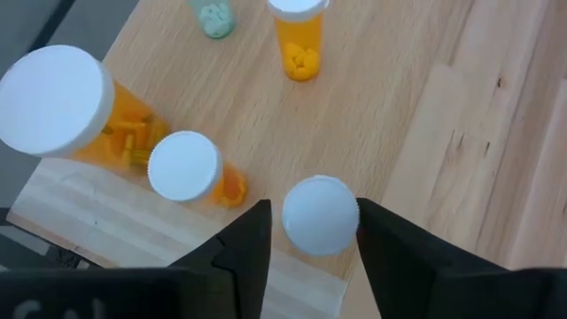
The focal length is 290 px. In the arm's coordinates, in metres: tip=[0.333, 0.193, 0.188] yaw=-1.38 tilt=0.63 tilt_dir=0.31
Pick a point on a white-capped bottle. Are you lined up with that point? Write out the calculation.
White-capped bottle: at (320, 213)
Where the gripper would land if lowered vertically: (312, 212)
Error right in the picture ~ 0.003 m
Error up in the picture ~ -0.003 m
Picture right, in the arm's axes = (cos(yaw), sin(yaw)) = (cos(-1.38), sin(-1.38)) = (0.190, -0.982)
Picture up, in the arm's axes = (-sin(yaw), cos(yaw)) = (0.982, 0.190)
Move = error right * picture right + error up * picture up = 0.003 * (0.190, -0.982) + (-0.003) * (0.982, 0.190) = (-0.002, -0.004) m
Goal = tip + move = (0.333, 0.193) + (-0.002, -0.004) = (0.331, 0.189) m
Distance to move = sqrt((-0.002)**2 + (-0.004)**2) = 0.004 m
Lined up (within 0.02 m)? 0.004 < 0.02, so yes
